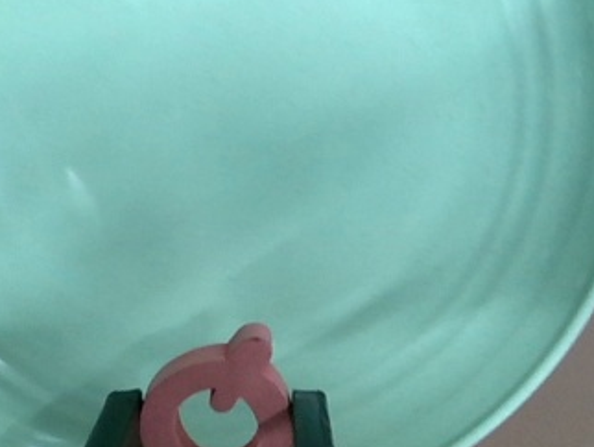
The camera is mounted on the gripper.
The real-world distance between the mint green plate at (203, 93) and point (290, 85) is approximately two centimetres.
From point (48, 229) to point (43, 394) it is four centimetres.
Point (290, 85) has a depth from the camera of seventeen centimetres.
From the viewpoint of this photo, point (43, 394) is nineteen centimetres away.
Relative to the camera, the mint green plate at (203, 93) sits at a depth of seventeen centimetres.
Point (246, 355) sits fifteen centimetres from the camera.
The distance between the camera and point (52, 366) comes out to nineteen centimetres.
